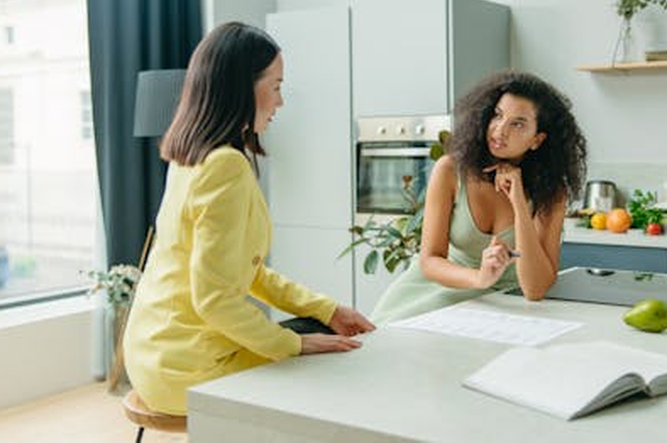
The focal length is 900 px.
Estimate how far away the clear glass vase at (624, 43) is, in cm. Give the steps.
Opposite edges: (623, 18), (623, 63)
Physical size ≈ 20.3 cm
Size in pixels = 63 − 18 = 45 px
Distance = focal length × physical size ÷ size in pixels = 900 × 20.3 ÷ 45 = 406.0 cm
